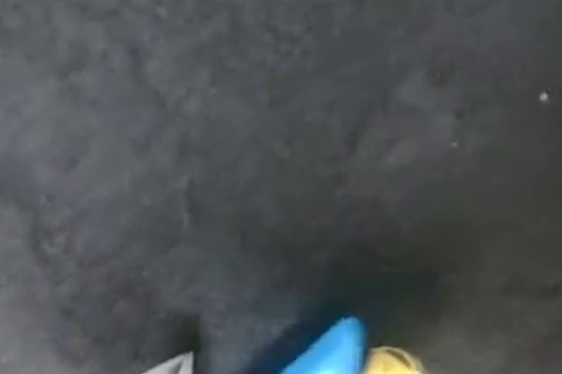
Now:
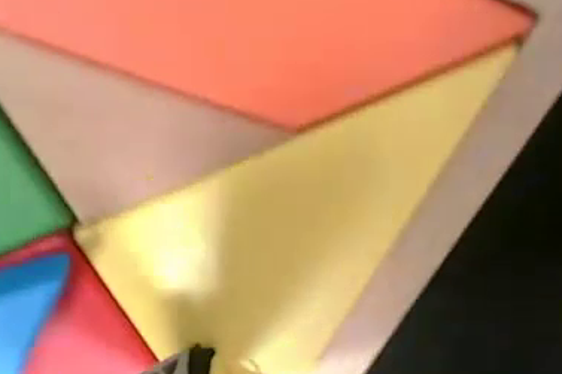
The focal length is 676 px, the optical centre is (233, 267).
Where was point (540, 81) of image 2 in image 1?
out of view
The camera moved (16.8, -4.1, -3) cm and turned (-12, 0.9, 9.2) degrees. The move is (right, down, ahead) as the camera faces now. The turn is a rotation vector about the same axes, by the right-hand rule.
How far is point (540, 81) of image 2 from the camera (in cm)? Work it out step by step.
Match in image 1: out of view, so can't triangulate
Estimated depth ≈ 10.2 cm
